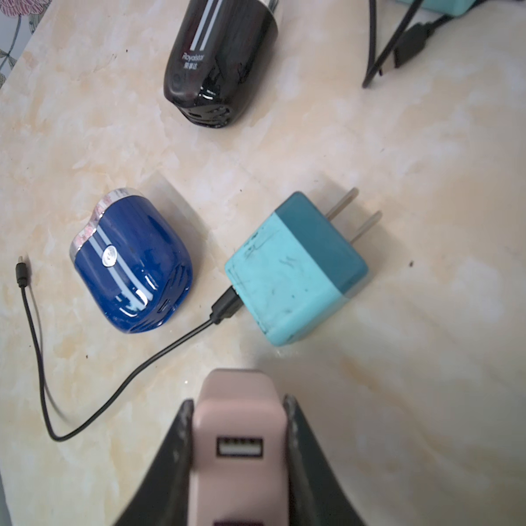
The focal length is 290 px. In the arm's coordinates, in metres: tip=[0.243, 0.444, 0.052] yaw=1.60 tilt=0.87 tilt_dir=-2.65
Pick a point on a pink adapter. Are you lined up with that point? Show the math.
Pink adapter: at (236, 437)
Where the gripper would land if it went straight down: (237, 420)
Offset right in the image ≈ 0.010 m
Offset up in the image ≈ 0.001 m
Image right, in the arm's axes = (cos(yaw), sin(yaw)) = (cos(1.60), sin(1.60)) = (-0.029, 1.000)
Image up, in the arm's axes = (-sin(yaw), cos(yaw)) = (-1.000, -0.029)
Move = offset right × image right + offset up × image up = 0.010 × (-0.029, 1.000) + 0.001 × (-1.000, -0.029) = (-0.001, 0.010) m
Target = tip + move = (0.243, 0.444) + (-0.001, 0.010) = (0.242, 0.454) m
Distance to move = √((-0.001)² + 0.010²) = 0.010 m
Lined up (within 0.02 m)? 0.010 < 0.02, so yes
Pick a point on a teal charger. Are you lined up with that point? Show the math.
Teal charger: at (298, 268)
Where the gripper would land if it went straight down: (237, 420)
Offset right in the image ≈ 0.020 m
Offset up in the image ≈ 0.047 m
Image right, in the arm's axes = (cos(yaw), sin(yaw)) = (cos(1.60), sin(1.60)) = (-0.029, 1.000)
Image up, in the arm's axes = (-sin(yaw), cos(yaw)) = (-1.000, -0.029)
Move = offset right × image right + offset up × image up = 0.020 × (-0.029, 1.000) + 0.047 × (-1.000, -0.029) = (-0.048, 0.019) m
Target = tip + move = (0.243, 0.444) + (-0.048, 0.019) = (0.195, 0.463) m
Distance to move = √((-0.048)² + 0.019²) = 0.052 m
Lined up (within 0.02 m)? 0.052 ≥ 0.02, so no
